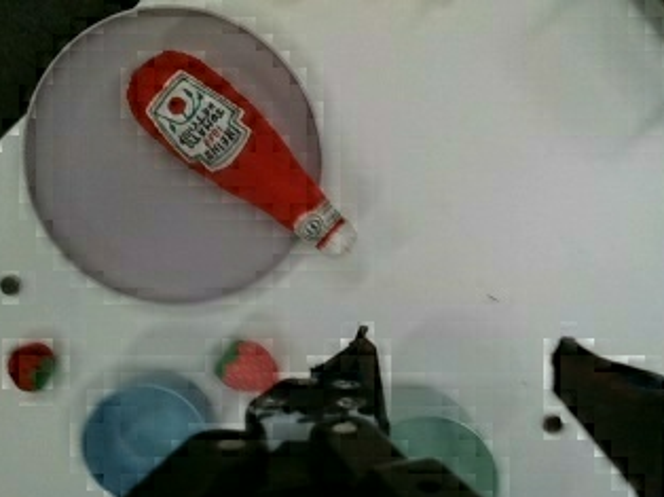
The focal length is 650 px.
- To reach the plate at (106, 231), which way would the ketchup need to slide across the image, right or left?
- Left.
- if the fingers only open to 11 centimeters, is the ketchup too wide for them? Return a boolean.
- False
- To reach the ketchup, which vertical direction in the picture must the plate at (106, 231) travel?
- Up.
